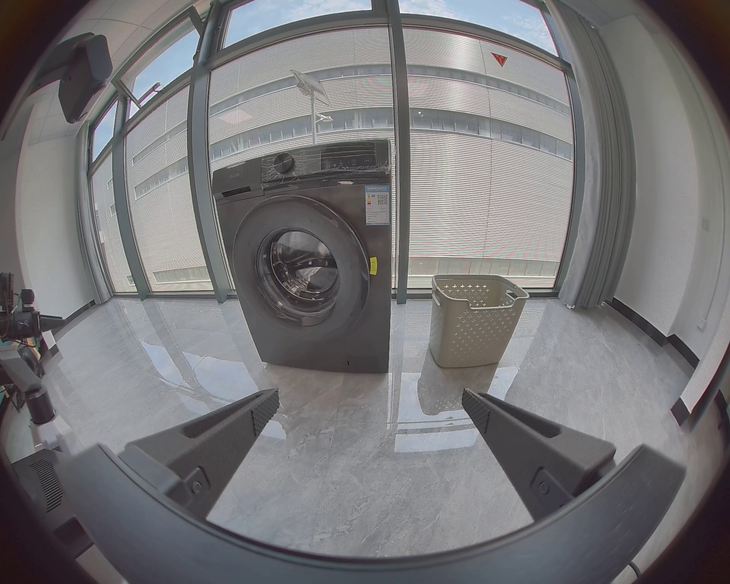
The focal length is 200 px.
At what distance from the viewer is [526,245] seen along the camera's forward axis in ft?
4.023

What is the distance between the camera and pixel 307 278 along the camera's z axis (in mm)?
670

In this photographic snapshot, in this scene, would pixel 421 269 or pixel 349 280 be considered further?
pixel 421 269

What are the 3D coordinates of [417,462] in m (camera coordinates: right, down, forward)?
(0.153, 0.507, 0.460)

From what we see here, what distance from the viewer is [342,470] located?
0.450 metres

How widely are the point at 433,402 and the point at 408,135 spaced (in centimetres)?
130.5

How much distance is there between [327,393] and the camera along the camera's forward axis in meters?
0.718

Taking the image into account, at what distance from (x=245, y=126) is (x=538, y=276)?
2.541 meters

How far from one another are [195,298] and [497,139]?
9.129 feet

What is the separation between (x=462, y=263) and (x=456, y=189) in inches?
20.19

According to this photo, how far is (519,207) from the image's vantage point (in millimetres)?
1106

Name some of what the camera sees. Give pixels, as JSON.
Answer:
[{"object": "curtain", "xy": [600, 153]}]

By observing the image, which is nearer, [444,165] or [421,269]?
[444,165]

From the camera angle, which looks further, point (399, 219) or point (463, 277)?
point (399, 219)

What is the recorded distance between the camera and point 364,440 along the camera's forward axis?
0.538 m

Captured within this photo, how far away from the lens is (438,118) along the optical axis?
0.891m

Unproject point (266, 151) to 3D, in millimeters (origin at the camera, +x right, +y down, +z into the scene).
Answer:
(-669, -943, 1074)

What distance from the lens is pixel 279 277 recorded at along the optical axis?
66.8 cm
